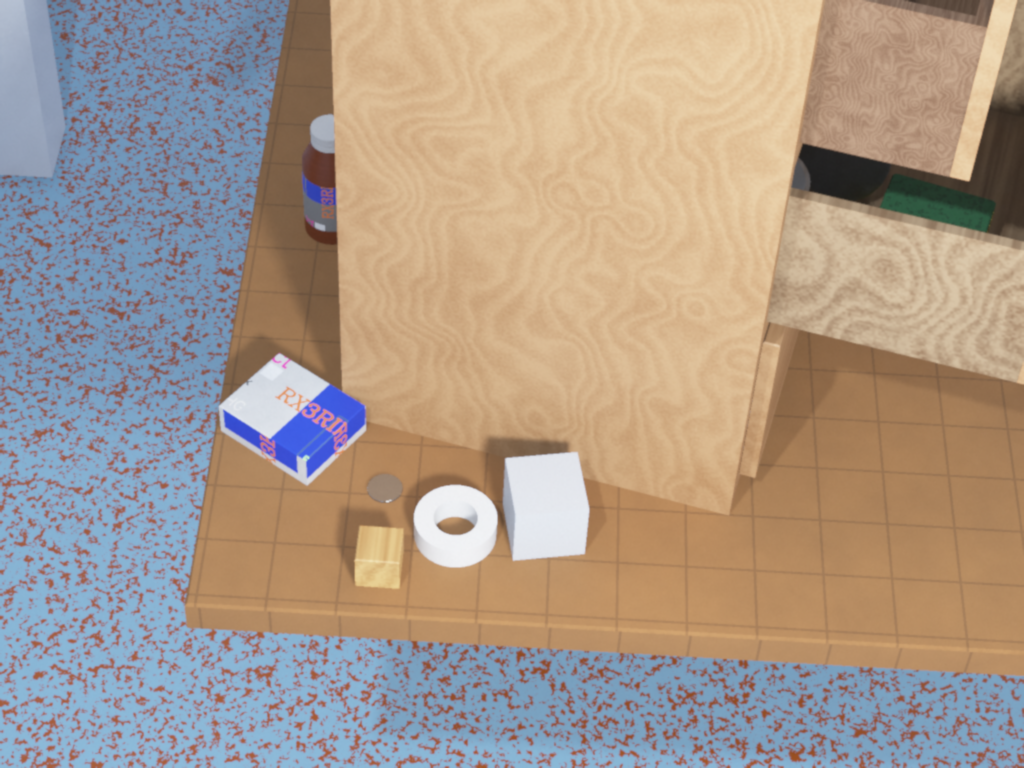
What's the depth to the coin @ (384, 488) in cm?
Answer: 162 centimeters
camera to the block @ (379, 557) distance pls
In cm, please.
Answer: 154 centimeters
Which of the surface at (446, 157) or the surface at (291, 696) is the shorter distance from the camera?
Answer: the surface at (446, 157)
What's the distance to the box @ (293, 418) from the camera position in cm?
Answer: 162 centimeters
